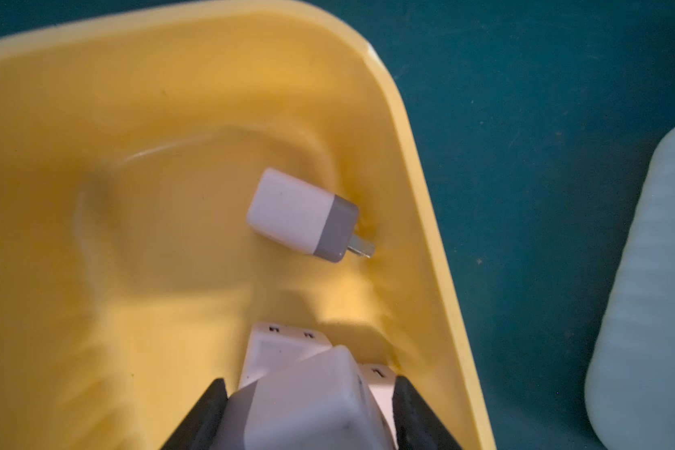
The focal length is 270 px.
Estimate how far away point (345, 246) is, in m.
0.126
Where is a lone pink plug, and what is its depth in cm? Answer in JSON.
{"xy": [301, 214], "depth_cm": 12.2}
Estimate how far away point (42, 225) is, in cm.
11.9
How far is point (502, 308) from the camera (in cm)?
17.0
